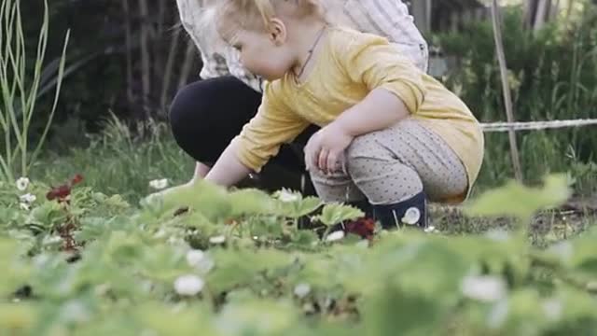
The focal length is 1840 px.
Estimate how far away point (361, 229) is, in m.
2.716
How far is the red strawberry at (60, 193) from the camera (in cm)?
306.3
